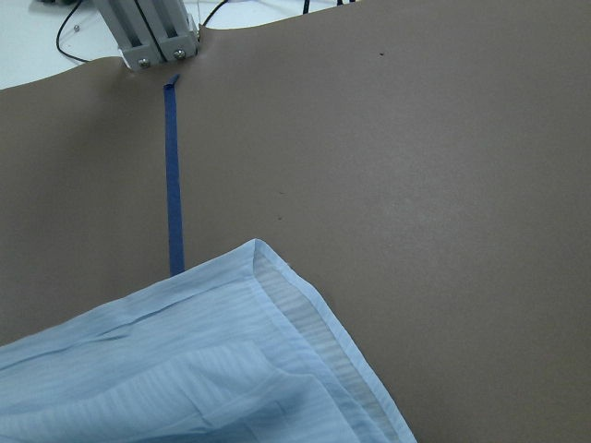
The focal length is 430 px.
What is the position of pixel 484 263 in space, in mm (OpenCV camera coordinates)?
(114, 26, 259)

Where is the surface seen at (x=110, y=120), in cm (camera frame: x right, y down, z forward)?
(-16.0, -8.6, 36.7)

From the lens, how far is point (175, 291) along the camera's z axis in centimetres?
27.4

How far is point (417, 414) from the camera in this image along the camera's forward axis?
222mm

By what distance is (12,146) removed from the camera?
36.8 centimetres

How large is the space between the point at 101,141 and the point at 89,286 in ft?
0.430

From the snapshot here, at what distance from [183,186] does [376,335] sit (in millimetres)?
176

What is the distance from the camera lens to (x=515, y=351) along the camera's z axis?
23.2 centimetres

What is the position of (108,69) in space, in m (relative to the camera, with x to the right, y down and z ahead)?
(-0.176, -0.141, 0.398)

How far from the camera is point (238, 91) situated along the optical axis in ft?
1.190

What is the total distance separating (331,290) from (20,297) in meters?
0.212

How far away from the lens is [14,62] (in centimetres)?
61.0

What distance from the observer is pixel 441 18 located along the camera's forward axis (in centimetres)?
37.4

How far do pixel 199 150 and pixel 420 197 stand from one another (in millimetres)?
171

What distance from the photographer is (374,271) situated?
266mm

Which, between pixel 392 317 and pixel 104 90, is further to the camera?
pixel 104 90

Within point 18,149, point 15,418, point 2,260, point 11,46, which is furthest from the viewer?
point 11,46

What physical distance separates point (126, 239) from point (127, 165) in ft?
0.224

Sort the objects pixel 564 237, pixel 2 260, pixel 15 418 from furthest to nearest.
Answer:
1. pixel 2 260
2. pixel 564 237
3. pixel 15 418

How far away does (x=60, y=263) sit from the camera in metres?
0.301

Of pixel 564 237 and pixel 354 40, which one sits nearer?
pixel 564 237

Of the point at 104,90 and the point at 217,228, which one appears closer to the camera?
the point at 217,228

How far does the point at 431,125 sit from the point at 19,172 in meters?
0.332
